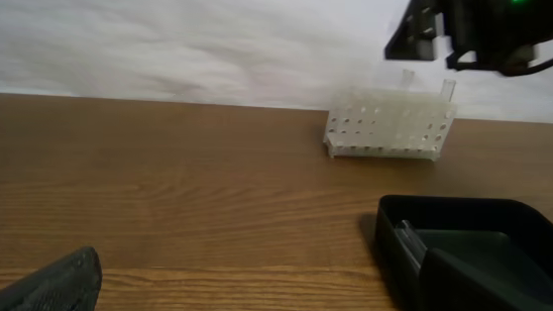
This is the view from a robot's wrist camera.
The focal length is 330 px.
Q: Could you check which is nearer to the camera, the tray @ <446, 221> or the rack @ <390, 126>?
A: The tray
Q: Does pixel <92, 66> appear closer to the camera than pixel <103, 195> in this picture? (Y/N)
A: N
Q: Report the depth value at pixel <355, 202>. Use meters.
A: 0.418 m
